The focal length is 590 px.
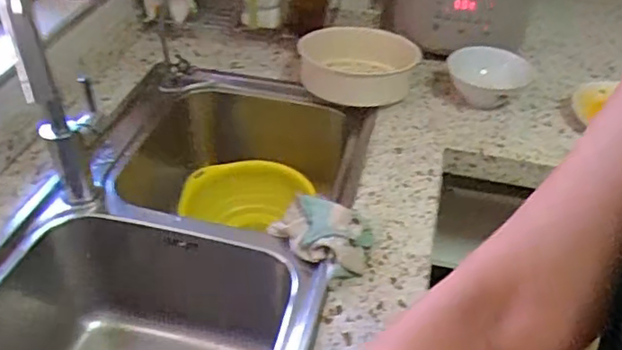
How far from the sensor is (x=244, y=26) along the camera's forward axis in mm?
1055

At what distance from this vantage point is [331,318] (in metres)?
0.631

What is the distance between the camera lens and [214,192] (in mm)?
991

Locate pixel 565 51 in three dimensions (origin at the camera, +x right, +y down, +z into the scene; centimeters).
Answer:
(48.9, -23.7, 112.8)

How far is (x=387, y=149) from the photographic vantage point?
85.6cm

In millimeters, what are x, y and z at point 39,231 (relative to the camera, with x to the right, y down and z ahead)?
(-336, 69, 725)

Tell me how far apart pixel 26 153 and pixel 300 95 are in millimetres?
428

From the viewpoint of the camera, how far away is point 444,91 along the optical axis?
3.253 feet

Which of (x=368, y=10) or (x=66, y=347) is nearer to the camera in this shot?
(x=66, y=347)

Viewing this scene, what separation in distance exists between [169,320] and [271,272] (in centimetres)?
18.6

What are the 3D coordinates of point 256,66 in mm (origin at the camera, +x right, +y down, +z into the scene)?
(-94, -188, 1021)

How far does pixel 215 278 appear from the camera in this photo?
766 millimetres

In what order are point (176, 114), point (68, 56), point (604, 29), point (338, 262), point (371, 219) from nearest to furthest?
point (338, 262) → point (371, 219) → point (68, 56) → point (176, 114) → point (604, 29)

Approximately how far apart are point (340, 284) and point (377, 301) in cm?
4.6

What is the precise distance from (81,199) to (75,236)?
1.88 inches

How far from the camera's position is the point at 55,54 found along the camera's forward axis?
86.0cm

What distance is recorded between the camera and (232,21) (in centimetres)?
104.2

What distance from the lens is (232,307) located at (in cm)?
78.3

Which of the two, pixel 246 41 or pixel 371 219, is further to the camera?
pixel 246 41

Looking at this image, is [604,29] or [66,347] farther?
[604,29]

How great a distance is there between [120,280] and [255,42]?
0.490 meters

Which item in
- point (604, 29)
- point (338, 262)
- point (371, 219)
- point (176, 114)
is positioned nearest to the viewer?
point (338, 262)

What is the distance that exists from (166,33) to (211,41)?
8.7cm
